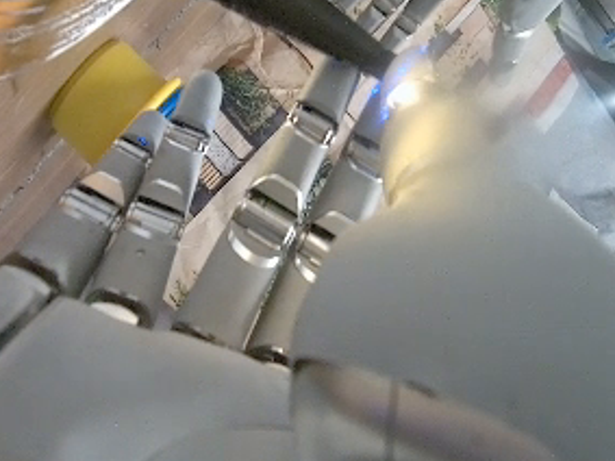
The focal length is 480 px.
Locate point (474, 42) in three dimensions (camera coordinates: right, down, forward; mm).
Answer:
(292, -315, 919)

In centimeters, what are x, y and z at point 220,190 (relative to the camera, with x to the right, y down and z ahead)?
(-13.0, -5.5, 68.9)

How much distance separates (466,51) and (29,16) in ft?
2.888

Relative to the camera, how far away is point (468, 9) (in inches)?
36.22

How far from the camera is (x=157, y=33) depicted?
0.394 meters

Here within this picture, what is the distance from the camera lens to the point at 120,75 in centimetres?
27.1

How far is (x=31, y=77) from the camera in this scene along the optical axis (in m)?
0.210

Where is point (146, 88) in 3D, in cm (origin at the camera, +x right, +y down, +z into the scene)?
(-9.8, -8.0, 27.7)

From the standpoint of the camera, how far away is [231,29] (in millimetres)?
709

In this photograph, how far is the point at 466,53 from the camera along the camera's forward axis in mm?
908

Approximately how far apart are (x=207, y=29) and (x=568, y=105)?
749 millimetres

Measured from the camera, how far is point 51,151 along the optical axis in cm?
35.9

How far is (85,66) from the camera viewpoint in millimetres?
263

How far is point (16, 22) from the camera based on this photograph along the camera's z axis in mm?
136
